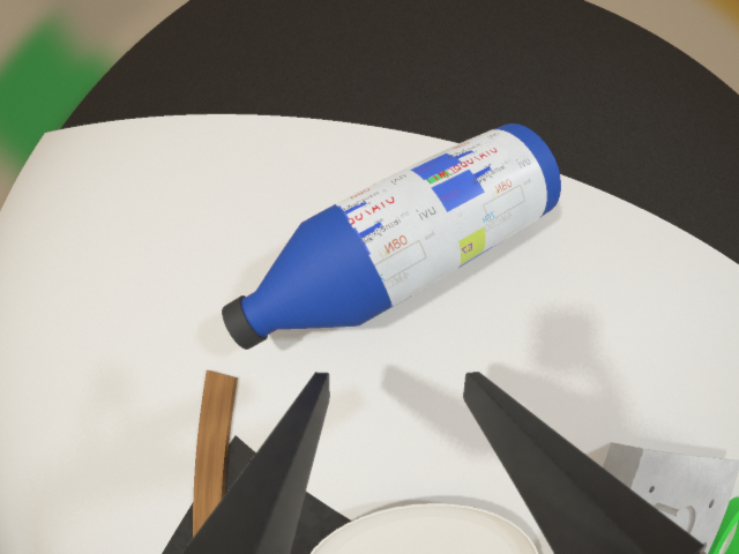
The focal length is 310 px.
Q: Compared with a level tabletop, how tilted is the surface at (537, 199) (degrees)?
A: 58
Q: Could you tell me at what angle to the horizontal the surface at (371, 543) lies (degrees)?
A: 0
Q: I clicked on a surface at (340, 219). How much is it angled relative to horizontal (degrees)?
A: 16
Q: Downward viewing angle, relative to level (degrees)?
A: 70
